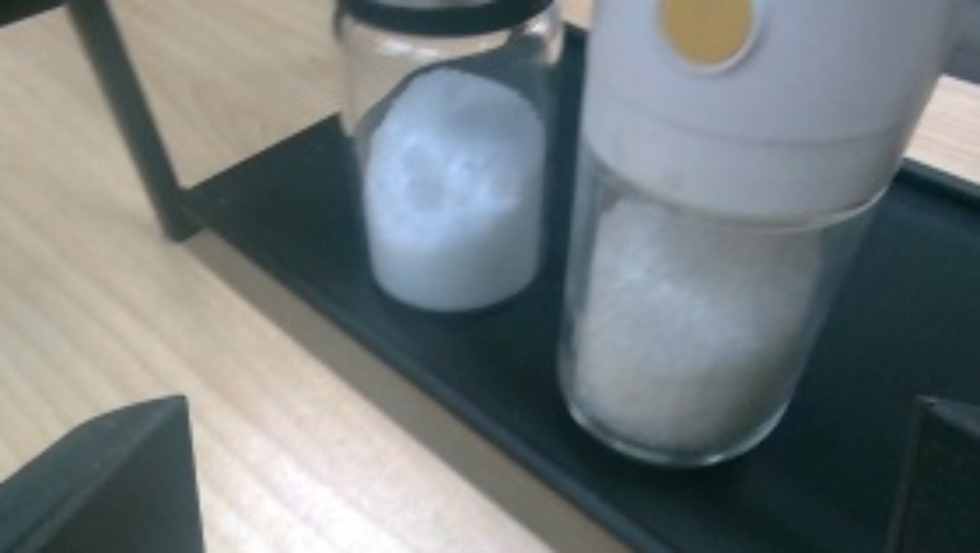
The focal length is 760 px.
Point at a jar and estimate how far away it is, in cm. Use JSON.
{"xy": [446, 19], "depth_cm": 15.9}
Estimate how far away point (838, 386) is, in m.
0.203
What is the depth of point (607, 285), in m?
0.160
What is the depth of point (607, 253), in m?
0.156
